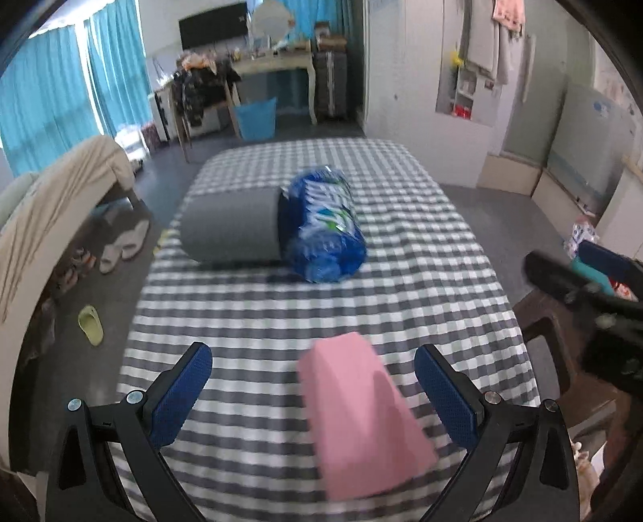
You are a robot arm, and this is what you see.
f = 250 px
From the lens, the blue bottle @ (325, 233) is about 18 centimeters away.
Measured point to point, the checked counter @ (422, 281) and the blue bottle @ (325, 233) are 11 centimeters apart.
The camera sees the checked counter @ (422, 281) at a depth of 22 centimeters.
